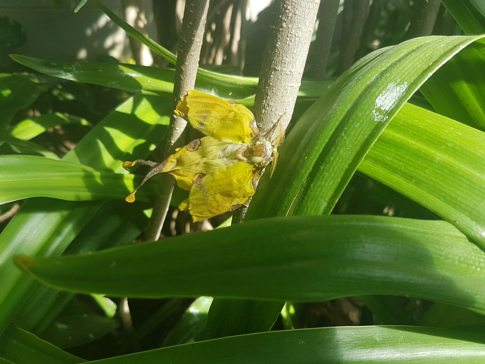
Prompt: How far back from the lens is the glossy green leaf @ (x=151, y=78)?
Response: 23.5cm

